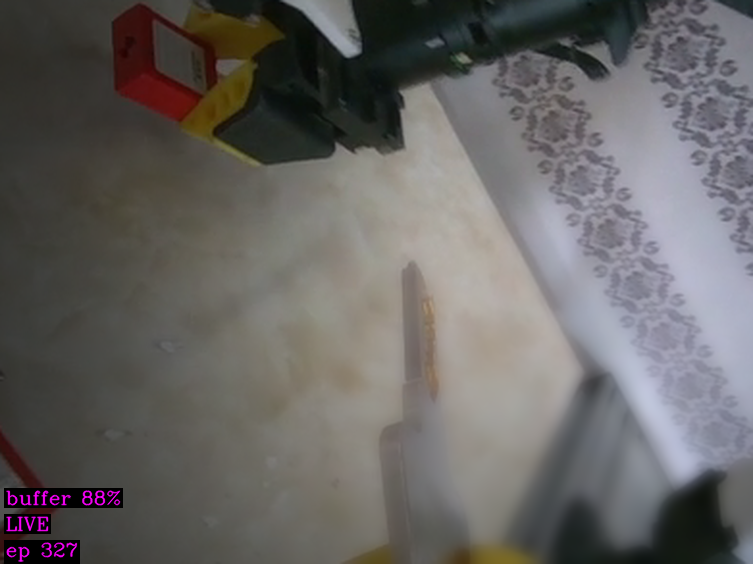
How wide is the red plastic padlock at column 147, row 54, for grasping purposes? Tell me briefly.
I'd say 0.044 m.

